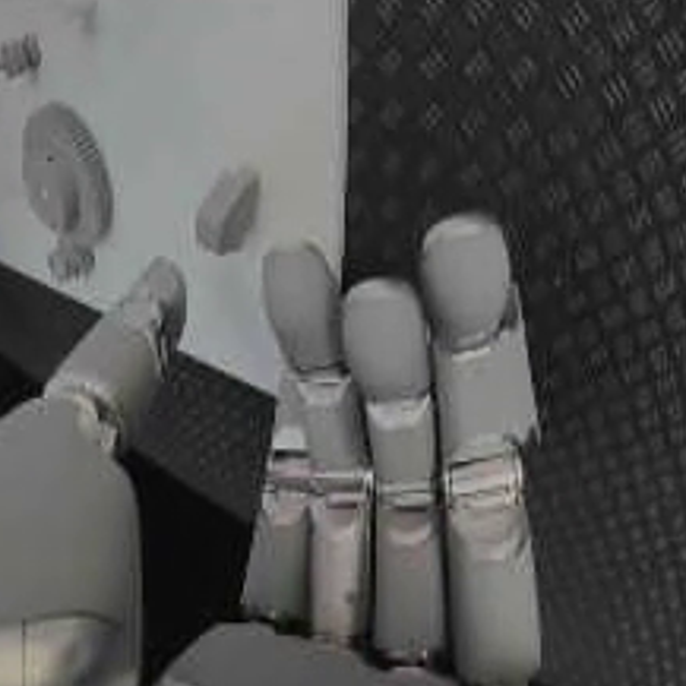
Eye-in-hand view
<question>Is the disc located at (64,184) less than 29 cm out from the lens?</question>
<answer>yes</answer>
<question>Is the point at (491,74) less than 7 cm out from the lens?</question>
<answer>no</answer>
<question>Is the point at (510,102) less than 4.4 cm out from the lens?</question>
<answer>no</answer>
